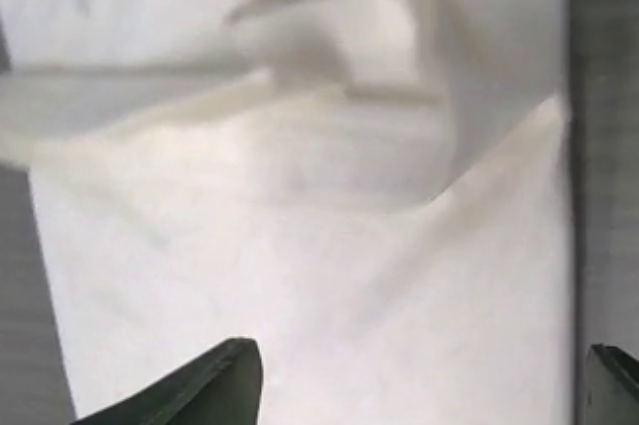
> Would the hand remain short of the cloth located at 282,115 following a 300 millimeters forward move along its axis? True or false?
false
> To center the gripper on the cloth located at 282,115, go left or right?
left
